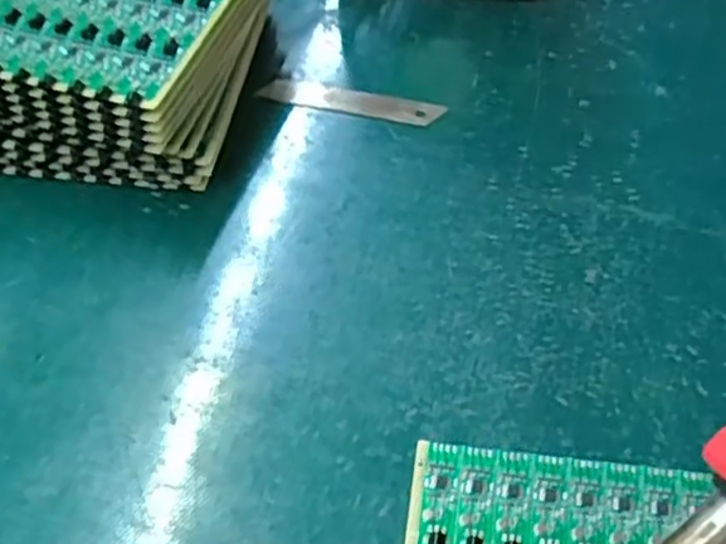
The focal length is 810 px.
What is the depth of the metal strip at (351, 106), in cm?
42.9
